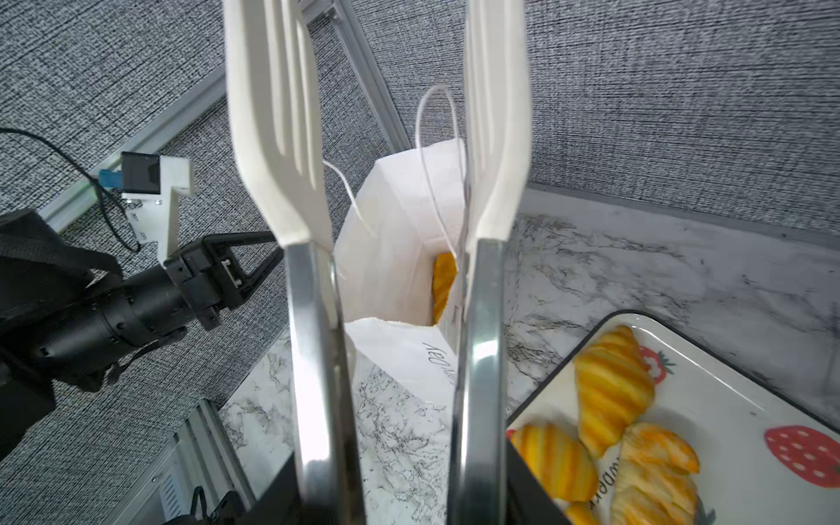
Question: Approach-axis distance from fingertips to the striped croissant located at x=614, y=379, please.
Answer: 6.9 inches

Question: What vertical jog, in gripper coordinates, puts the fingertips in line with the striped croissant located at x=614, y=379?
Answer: Down by 7.3 inches

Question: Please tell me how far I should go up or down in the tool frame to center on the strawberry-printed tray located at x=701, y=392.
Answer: Down by 7.8 inches

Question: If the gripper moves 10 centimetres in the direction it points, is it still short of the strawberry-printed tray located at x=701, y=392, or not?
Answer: Yep

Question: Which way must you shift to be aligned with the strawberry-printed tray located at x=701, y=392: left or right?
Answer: Right

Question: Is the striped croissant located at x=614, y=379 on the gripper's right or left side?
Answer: Right

